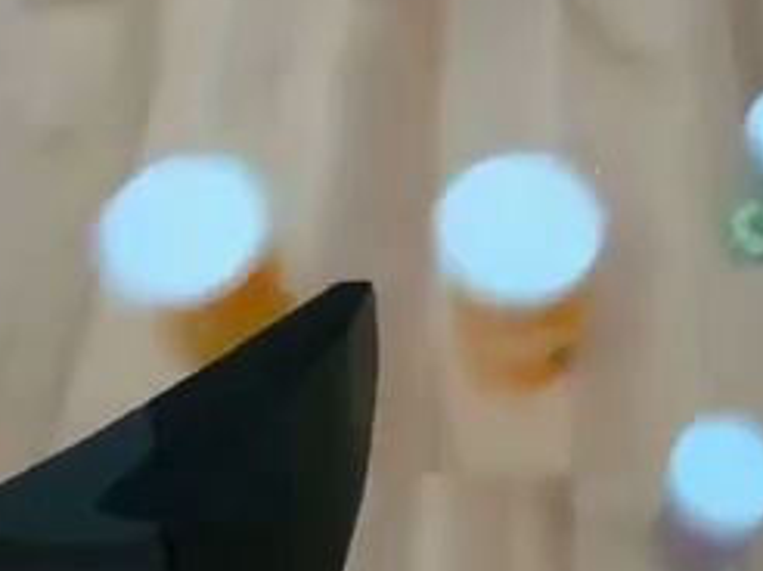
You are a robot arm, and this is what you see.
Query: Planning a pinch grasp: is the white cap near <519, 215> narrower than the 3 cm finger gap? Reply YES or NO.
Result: NO
